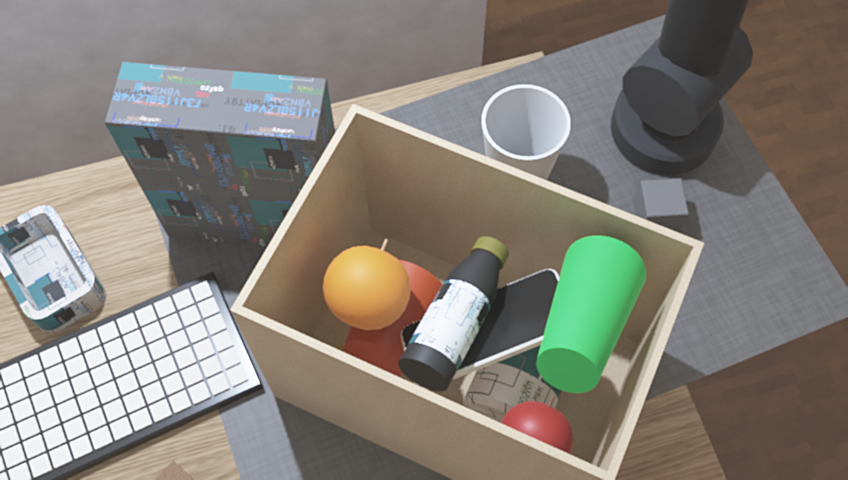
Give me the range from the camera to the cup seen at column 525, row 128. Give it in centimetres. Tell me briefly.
97.7 cm.
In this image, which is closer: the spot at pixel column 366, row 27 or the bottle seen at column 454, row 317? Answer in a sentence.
That's the bottle seen at column 454, row 317.
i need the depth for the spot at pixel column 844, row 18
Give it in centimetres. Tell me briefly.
Looks like 185.0 cm.
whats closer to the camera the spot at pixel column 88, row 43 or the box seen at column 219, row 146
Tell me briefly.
The box seen at column 219, row 146.
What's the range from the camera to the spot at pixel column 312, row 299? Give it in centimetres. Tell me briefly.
Close to 88.0 cm.
